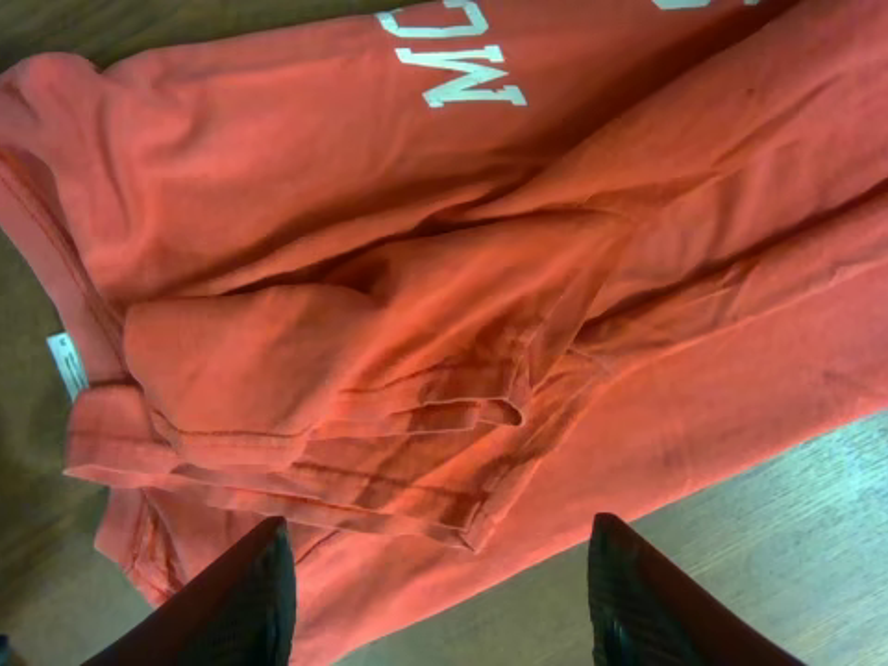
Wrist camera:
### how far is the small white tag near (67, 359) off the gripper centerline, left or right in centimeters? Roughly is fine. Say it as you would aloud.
Sixteen centimetres left

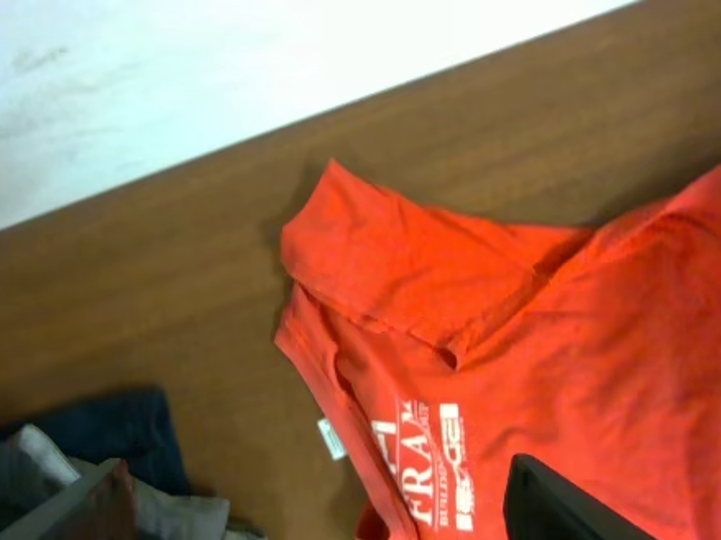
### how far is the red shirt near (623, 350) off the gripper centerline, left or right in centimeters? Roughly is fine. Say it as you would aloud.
Twenty-four centimetres right

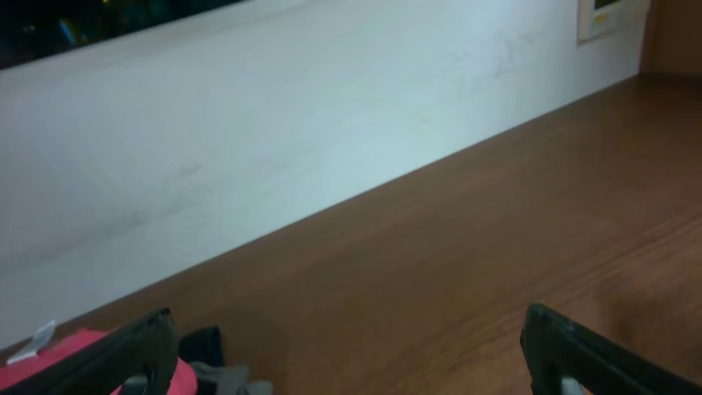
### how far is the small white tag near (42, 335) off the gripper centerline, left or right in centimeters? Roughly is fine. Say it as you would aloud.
Thirty-one centimetres left

